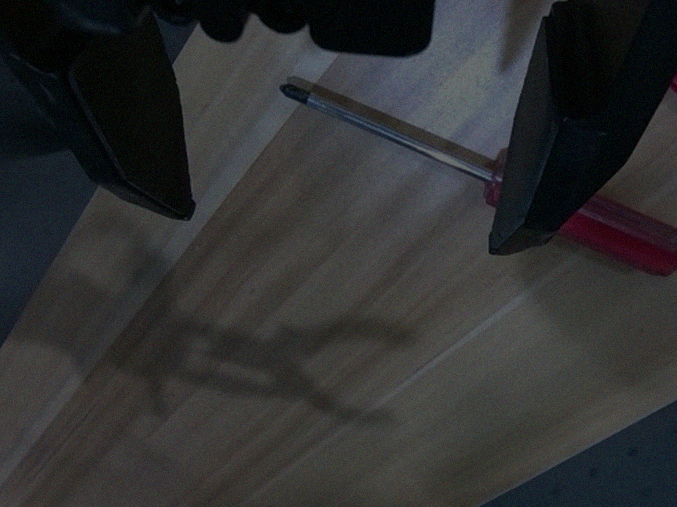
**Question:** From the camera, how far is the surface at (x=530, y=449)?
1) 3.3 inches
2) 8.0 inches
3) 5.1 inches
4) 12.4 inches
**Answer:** 4

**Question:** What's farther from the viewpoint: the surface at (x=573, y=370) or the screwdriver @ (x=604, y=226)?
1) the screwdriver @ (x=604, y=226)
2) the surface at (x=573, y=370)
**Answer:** 2

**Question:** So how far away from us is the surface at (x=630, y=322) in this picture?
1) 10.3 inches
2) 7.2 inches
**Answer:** 1

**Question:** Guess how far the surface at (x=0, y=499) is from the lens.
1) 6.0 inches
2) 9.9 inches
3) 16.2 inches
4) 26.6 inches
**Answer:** 3

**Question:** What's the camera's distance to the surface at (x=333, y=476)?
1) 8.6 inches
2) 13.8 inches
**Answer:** 2

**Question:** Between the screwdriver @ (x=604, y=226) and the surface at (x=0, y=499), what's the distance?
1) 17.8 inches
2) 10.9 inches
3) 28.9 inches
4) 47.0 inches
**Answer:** 1

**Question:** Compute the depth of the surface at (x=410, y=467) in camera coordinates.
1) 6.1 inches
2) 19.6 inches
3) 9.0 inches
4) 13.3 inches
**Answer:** 4

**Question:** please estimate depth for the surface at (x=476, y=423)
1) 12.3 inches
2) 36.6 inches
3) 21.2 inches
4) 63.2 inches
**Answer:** 1

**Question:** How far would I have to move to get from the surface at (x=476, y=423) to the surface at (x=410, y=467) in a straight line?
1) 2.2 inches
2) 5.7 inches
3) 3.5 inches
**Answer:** 1

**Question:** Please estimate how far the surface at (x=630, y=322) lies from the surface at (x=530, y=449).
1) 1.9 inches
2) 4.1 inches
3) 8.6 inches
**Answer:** 2

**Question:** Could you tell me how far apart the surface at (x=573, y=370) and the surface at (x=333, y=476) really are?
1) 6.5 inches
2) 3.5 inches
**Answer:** 1

